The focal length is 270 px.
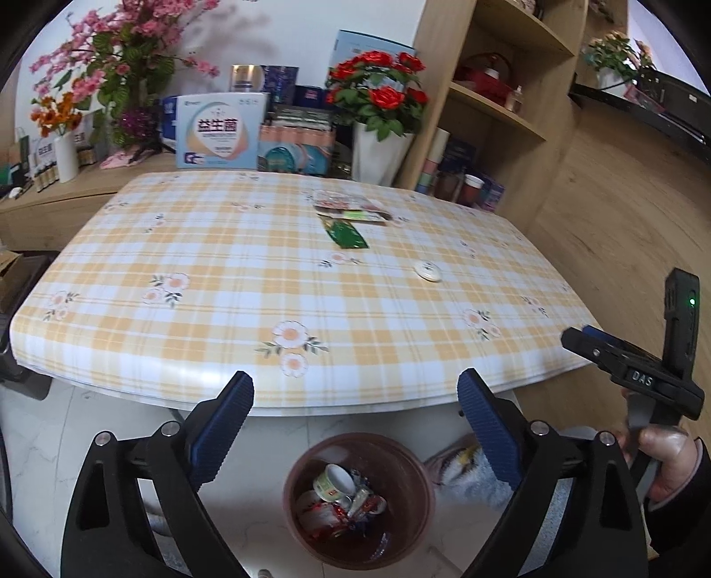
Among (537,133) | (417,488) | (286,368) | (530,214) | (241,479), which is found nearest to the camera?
(286,368)

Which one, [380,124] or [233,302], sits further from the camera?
[380,124]

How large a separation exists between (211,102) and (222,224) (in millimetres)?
464

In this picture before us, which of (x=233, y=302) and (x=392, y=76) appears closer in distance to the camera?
(x=233, y=302)

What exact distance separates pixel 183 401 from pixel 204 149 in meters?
0.732

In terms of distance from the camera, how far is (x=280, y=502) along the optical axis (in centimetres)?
51.5

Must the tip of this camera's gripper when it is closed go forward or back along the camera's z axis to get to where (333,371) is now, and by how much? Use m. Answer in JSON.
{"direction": "forward", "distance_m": 0.145}

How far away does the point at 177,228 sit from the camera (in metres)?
0.388

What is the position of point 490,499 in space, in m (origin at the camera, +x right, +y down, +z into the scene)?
(0.274, 0.407, 0.382)

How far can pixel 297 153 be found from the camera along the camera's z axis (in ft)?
2.099

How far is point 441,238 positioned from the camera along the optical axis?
1.854 feet

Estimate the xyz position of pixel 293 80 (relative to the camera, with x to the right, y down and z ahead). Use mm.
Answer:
(-187, -665, 637)

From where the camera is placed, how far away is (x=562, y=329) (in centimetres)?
43.8

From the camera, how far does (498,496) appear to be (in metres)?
0.364

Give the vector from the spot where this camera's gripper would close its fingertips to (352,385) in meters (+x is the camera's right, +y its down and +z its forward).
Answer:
(-0.001, 0.059, 0.145)

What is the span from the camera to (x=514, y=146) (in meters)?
0.785

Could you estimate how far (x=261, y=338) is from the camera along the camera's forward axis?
28.3 cm

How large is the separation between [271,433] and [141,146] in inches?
42.73

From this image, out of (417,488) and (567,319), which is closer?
(417,488)

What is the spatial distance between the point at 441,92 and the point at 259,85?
53.9 centimetres

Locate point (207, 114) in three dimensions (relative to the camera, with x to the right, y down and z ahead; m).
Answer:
(-0.414, -0.511, 0.567)

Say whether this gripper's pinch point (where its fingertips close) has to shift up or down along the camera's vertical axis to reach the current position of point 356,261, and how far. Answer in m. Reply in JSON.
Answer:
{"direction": "up", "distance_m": 0.088}

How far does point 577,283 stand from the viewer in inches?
26.63

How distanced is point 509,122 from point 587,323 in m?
0.710

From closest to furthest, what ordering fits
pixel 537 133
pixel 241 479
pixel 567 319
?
pixel 567 319, pixel 241 479, pixel 537 133

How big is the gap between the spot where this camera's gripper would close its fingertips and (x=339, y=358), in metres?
0.162

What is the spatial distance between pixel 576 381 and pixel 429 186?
812 mm
